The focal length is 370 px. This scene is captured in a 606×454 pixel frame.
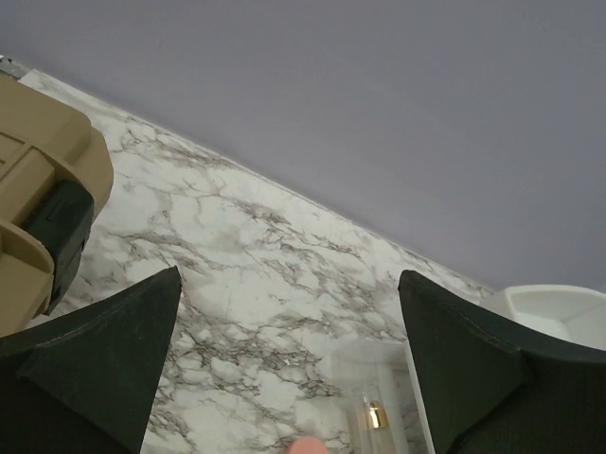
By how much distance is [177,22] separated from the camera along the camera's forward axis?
1.603 feet

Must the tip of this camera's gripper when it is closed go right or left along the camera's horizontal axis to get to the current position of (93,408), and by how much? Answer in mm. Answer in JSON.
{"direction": "left", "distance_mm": 45}

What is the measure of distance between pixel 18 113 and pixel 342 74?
40.2 centimetres

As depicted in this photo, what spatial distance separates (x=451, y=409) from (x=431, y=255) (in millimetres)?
724

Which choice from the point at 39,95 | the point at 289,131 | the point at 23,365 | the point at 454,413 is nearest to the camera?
the point at 23,365

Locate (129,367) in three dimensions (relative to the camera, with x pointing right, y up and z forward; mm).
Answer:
(-51, -39, 106)

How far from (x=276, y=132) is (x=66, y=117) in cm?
38.0

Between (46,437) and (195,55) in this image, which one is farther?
(195,55)

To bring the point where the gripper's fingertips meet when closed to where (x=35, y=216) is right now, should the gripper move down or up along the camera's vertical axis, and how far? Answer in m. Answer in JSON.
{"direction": "up", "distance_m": 0.028}

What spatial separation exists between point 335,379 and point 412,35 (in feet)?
1.53

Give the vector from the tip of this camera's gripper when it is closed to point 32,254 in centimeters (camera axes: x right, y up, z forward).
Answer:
(-15.0, 0.5, 6.1)

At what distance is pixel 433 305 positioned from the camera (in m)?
0.11

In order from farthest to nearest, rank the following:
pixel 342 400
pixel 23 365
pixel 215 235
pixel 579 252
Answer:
pixel 579 252
pixel 215 235
pixel 342 400
pixel 23 365

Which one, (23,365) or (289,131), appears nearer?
(23,365)

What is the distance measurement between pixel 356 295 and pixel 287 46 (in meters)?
0.39

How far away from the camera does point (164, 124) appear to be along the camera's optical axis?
0.60m

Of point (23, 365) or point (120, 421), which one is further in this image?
point (120, 421)

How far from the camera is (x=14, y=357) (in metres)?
0.07

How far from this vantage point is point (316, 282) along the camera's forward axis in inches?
22.92

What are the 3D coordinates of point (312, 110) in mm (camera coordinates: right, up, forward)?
(10, 187, 570)

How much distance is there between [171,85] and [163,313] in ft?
1.69

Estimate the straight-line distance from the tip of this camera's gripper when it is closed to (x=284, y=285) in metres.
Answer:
0.40

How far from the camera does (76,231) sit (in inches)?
9.37

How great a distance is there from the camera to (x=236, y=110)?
22.80 inches

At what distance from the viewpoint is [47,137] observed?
0.771 feet

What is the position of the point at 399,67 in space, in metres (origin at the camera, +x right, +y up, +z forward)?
(0.128, 0.227, 0.510)

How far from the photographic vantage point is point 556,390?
0.188 ft
